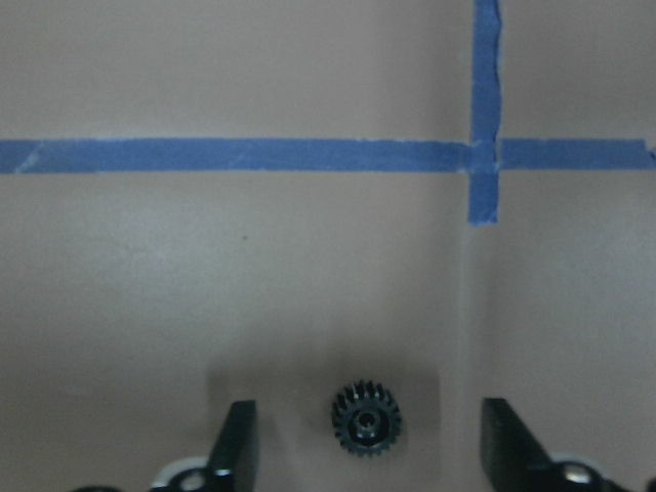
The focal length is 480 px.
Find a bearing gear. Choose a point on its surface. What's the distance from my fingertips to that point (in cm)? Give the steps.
Where the fingertips would meet: at (367, 418), depth: about 16.0 cm
Bearing gear: at (365, 410), depth: about 15.4 cm
Ahead = object depth - fingertip depth = 15.4 - 16.0 = -0.6 cm
Right of the fingertips: about -0.1 cm
Down from the fingertips: about -0.5 cm
Total distance = sqrt(ahead^2 + right^2 + down^2) = sqrt((-0.6)^2 + (-0.1)^2 + (-0.5)^2) = 0.8 cm
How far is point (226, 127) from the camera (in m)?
0.146
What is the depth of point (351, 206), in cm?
15.1
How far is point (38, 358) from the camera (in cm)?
14.9
